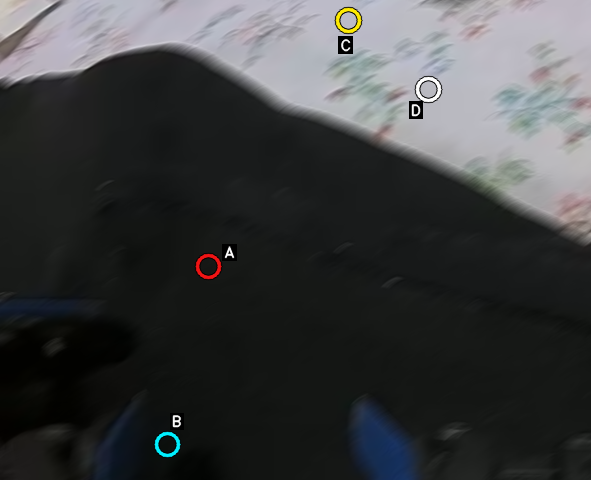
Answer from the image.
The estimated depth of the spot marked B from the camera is 170 mm.
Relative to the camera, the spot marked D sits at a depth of 241 mm.
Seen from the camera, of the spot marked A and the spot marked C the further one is the spot marked C.
